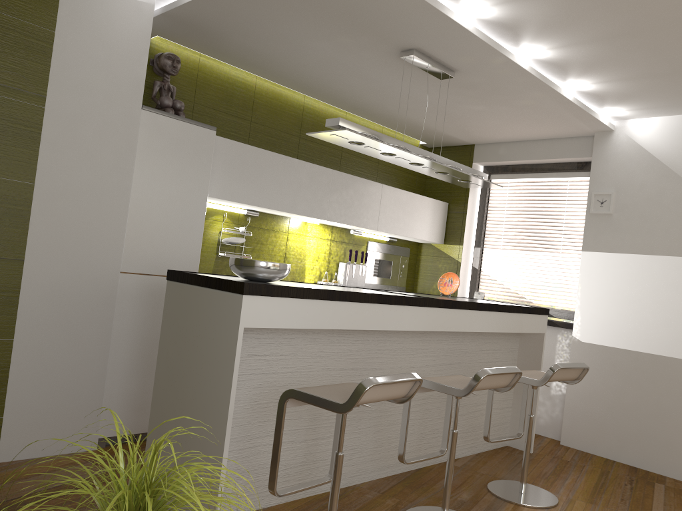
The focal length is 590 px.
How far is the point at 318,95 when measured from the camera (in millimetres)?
4943

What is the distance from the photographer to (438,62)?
3.87 meters

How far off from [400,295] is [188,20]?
84.8 inches

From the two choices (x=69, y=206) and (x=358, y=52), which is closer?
(x=69, y=206)

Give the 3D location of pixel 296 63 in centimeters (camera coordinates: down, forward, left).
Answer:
(-137, 422, 32)

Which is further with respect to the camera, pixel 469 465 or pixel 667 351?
pixel 667 351

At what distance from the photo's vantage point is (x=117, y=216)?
3504 mm

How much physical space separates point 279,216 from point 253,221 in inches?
10.8

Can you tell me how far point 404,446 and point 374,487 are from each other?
597mm

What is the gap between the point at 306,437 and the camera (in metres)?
3.15

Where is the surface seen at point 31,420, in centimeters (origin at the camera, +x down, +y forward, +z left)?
(91, 324, 170)

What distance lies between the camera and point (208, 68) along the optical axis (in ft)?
14.4

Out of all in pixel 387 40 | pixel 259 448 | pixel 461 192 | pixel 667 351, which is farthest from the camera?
pixel 461 192

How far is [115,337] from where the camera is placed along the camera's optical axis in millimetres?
3549

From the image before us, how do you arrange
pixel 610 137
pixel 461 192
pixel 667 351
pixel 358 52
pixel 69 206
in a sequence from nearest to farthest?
pixel 69 206
pixel 358 52
pixel 667 351
pixel 610 137
pixel 461 192

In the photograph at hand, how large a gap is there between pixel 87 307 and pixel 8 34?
151 centimetres

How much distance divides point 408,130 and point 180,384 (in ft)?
12.2

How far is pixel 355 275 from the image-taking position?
5.48 m

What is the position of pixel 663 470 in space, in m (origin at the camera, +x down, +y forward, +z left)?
(1.61, 4.42, -2.41)

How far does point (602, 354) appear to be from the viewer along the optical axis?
4812mm

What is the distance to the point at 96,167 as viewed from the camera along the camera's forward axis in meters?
3.40

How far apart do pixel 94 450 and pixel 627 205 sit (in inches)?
169

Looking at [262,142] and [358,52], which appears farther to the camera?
[262,142]
